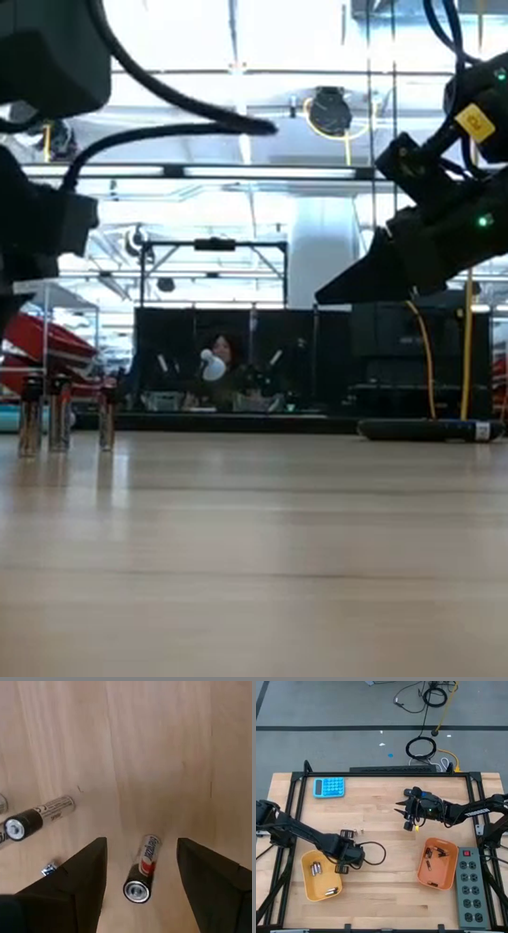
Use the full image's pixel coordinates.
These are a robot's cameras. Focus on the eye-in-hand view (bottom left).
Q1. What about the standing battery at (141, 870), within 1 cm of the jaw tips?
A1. No

